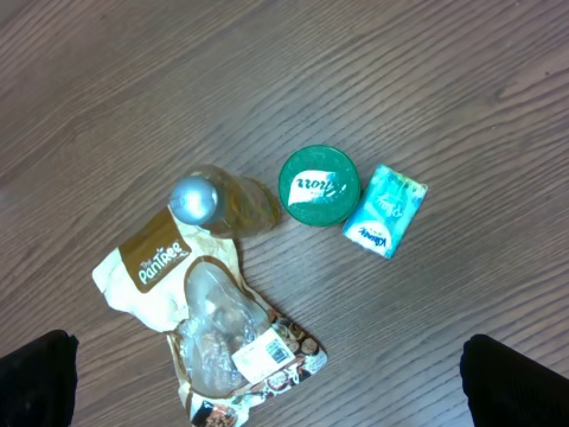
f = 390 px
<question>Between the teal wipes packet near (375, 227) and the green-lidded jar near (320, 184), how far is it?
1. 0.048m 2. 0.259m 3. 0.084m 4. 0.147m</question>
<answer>3.</answer>
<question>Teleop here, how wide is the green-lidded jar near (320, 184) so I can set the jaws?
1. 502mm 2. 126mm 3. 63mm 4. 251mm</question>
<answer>3.</answer>
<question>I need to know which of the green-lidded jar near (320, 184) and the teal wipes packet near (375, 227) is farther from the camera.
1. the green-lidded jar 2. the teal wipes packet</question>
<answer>2.</answer>
